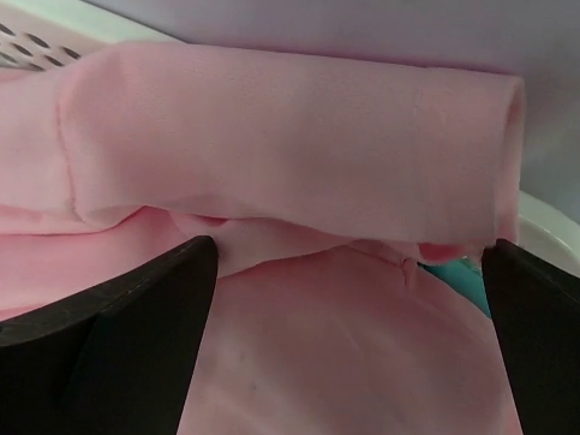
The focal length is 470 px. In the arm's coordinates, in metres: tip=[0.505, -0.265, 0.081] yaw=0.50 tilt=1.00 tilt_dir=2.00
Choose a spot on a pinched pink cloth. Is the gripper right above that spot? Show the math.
Pinched pink cloth: at (329, 173)
Going straight down, the gripper lands at: (340, 240)
Error right in the image ≈ -0.006 m
Error up in the image ≈ 0.016 m
Image right, in the arm's axes = (cos(yaw), sin(yaw)) = (cos(0.50), sin(0.50)) = (0.878, 0.479)
Image up, in the arm's axes = (-sin(yaw), cos(yaw)) = (-0.479, 0.878)
Move = error right * image right + error up * image up = -0.006 * (0.878, 0.479) + 0.016 * (-0.479, 0.878) = (-0.013, 0.011) m
New position = tip + move = (0.505, -0.265) + (-0.013, 0.011) = (0.492, -0.254) m
Distance to move = sqrt((-0.013)^2 + 0.011^2) = 0.017 m
Lined up (within 0.02 m)? 0.017 < 0.02, so yes
